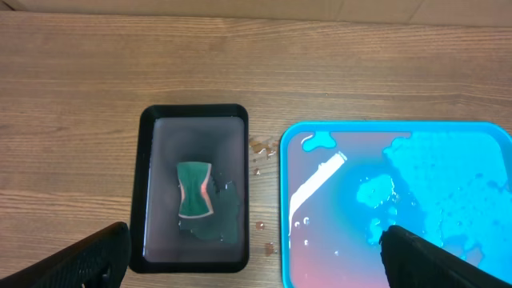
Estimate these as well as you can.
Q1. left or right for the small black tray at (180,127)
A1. Left, that's it.

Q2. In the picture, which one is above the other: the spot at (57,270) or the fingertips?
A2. In the picture, the fingertips are above the spot at (57,270).

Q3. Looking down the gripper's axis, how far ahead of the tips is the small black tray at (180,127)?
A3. Roughly 37.5 cm.

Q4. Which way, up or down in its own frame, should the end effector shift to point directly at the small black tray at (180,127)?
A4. The gripper should go down.

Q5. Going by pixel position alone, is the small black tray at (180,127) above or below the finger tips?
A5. In the photo, the small black tray at (180,127) is above the finger tips.

